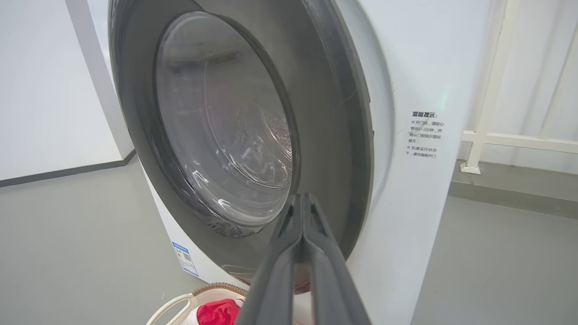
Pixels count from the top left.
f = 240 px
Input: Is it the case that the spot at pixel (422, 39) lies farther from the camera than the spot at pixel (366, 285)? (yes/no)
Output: no
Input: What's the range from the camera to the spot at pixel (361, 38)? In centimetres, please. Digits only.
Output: 21.6
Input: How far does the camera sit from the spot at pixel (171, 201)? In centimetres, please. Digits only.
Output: 47.1
